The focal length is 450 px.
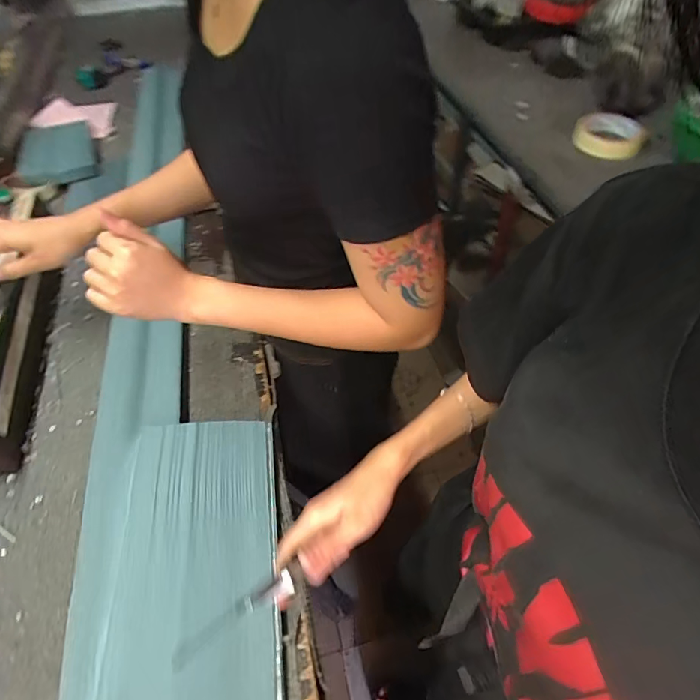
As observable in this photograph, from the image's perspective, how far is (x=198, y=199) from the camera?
0.59 m

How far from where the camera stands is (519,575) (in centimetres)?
26.0

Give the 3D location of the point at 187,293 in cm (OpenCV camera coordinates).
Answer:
(-16.3, -5.7, 44.9)

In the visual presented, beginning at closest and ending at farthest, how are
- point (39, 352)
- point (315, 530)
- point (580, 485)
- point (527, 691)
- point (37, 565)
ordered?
point (580, 485) < point (527, 691) < point (315, 530) < point (37, 565) < point (39, 352)

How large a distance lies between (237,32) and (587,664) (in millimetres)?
553

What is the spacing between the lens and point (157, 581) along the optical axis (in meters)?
0.40

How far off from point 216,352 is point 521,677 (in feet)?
1.56

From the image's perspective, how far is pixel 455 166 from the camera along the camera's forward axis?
997 millimetres

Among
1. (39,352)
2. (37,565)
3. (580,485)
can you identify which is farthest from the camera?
(39,352)

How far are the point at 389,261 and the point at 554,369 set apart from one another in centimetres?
17.7

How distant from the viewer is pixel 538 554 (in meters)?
0.25

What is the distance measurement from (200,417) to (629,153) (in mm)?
707

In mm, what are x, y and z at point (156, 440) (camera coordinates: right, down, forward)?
(-208, 97, 479)

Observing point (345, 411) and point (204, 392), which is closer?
point (204, 392)

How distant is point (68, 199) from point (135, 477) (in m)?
0.60

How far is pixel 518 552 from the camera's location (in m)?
0.26

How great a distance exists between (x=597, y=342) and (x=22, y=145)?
1088mm

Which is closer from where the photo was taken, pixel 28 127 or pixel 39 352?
pixel 39 352

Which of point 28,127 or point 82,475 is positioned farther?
point 28,127

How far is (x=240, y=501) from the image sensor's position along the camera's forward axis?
459mm

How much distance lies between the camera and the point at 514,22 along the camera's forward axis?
35.96 inches

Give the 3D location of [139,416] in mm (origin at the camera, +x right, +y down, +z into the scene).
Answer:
(-228, 72, 482)

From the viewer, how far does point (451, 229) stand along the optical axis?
3.304 ft
